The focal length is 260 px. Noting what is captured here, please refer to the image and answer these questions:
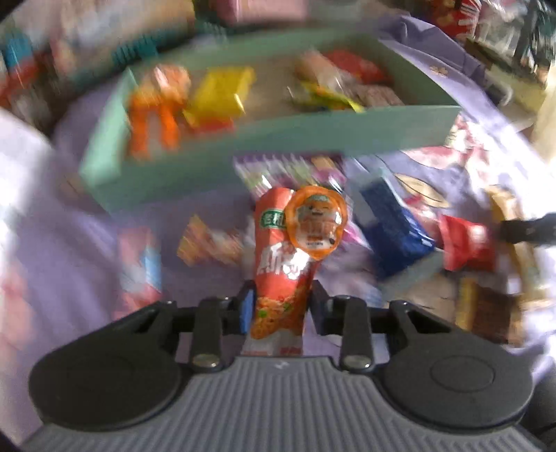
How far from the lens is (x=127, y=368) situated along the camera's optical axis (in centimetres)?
5.0

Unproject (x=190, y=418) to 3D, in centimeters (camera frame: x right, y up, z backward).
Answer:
(-1.9, -4.0, -4.0)

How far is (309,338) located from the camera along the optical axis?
0.156m

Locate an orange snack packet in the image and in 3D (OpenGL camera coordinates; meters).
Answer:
(280, 264), at (0.000, -0.022, -0.140)

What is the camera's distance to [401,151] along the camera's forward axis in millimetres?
243

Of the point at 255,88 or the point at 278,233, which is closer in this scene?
the point at 278,233

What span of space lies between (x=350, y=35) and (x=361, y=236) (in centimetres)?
35.1

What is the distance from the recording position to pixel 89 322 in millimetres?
163

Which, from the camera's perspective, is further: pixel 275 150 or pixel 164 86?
pixel 164 86

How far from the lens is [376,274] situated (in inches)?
6.99

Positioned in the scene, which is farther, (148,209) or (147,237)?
(148,209)

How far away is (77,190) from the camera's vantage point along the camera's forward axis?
9.35 inches

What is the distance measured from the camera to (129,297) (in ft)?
0.543

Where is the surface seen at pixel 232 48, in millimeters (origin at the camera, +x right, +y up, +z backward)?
(-72, 260, -316)

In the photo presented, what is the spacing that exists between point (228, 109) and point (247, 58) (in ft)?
0.473

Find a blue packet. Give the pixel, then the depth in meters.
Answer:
[391, 223], 0.178 meters

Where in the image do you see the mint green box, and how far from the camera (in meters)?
[243,139], 0.190 meters

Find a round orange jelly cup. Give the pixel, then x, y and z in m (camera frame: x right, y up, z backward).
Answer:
[316, 223], at (0.020, 0.000, -0.143)

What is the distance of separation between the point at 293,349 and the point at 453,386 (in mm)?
93

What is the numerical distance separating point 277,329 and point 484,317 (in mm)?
160

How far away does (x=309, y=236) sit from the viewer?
5.61 inches

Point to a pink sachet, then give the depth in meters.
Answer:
[139, 260], 0.173 meters
